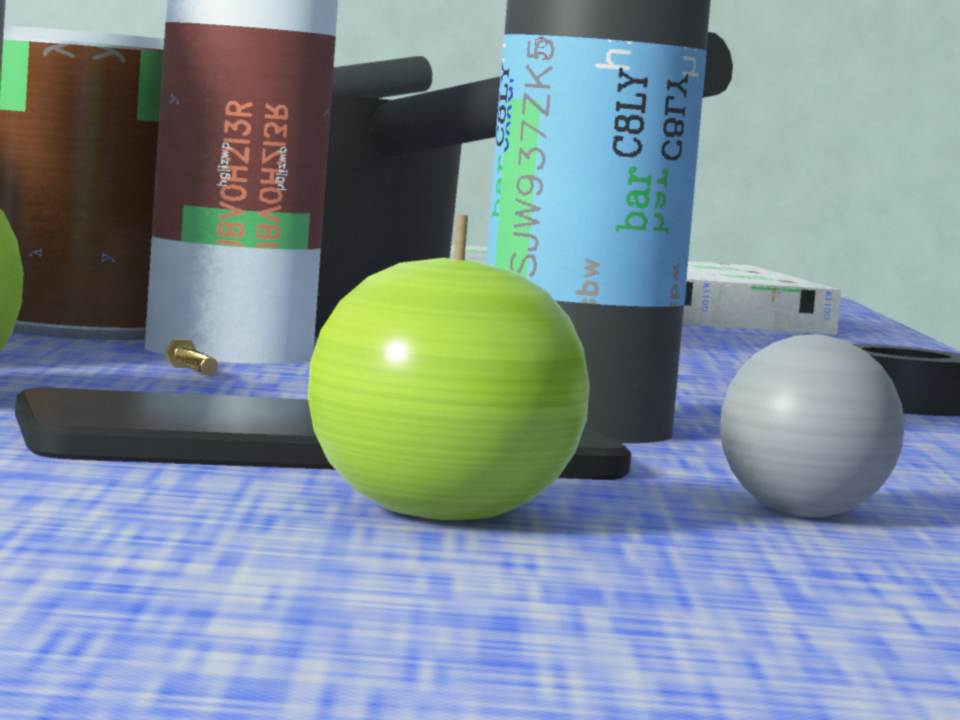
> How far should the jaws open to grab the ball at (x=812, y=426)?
1.7 in.
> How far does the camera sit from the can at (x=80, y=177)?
32.2 in.
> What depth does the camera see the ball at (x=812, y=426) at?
21.1 in.
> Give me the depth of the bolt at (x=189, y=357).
29.4 in.
